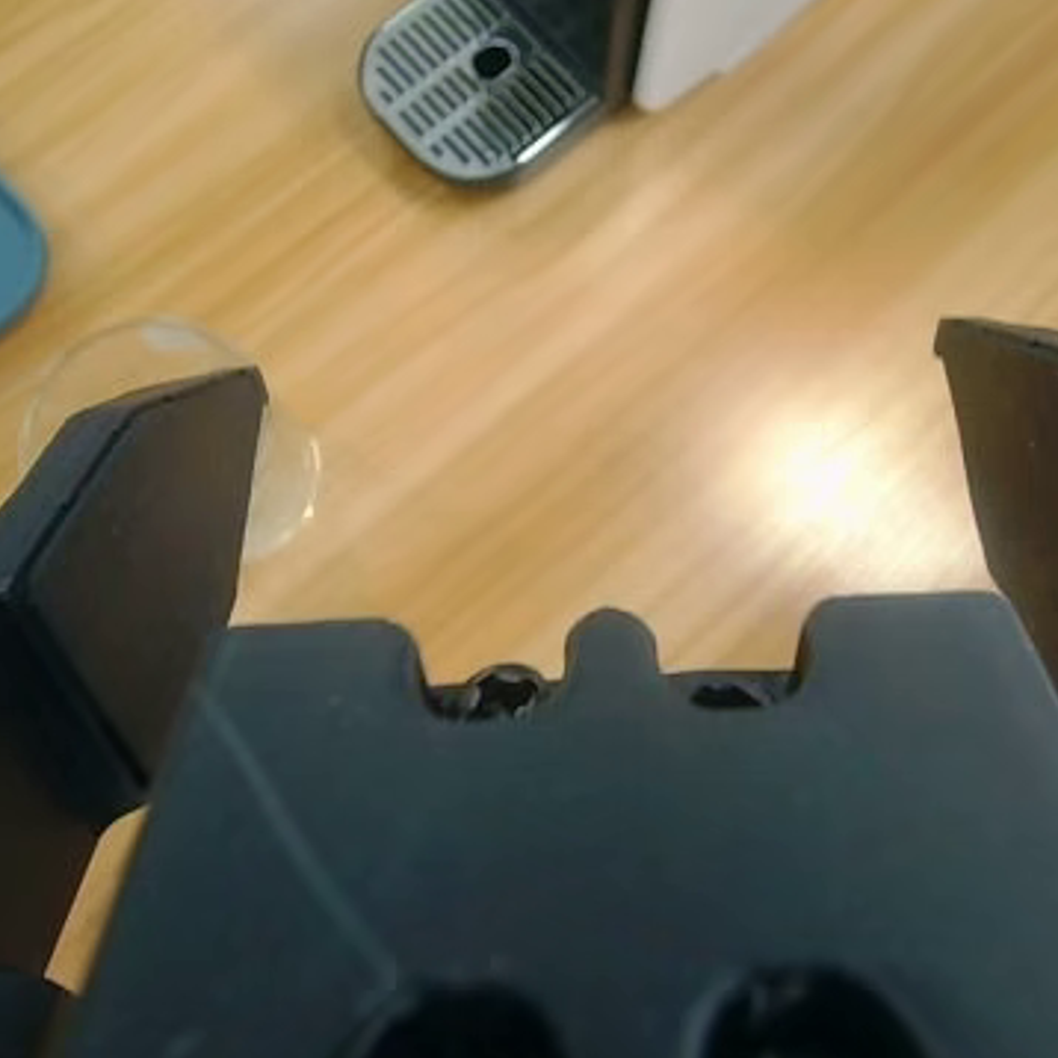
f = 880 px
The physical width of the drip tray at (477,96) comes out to 3.2 inches.
